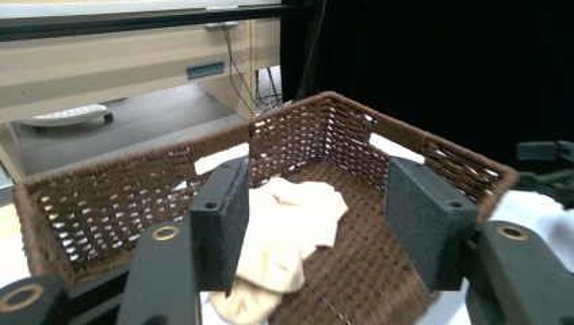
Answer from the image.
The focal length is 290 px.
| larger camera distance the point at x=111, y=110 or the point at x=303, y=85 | point at x=111, y=110 |
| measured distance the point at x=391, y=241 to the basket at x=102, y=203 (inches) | 12.9 |
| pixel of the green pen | Not in the image. |
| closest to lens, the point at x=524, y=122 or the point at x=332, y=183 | point at x=332, y=183 |
